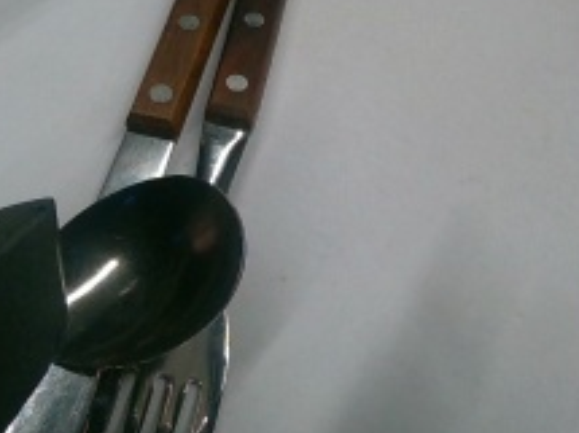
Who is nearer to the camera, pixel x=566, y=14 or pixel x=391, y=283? pixel x=391, y=283
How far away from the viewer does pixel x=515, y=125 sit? about 176 mm
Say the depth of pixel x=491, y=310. about 141 mm
